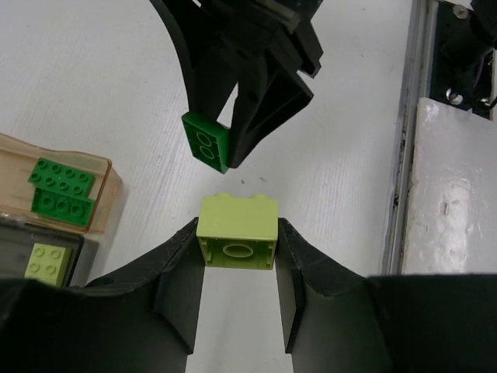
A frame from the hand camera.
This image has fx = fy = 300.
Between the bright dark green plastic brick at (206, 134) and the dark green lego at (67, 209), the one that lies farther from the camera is the dark green lego.
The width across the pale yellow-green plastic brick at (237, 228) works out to 0.032 m.
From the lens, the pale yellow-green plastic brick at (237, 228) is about 0.120 m away.
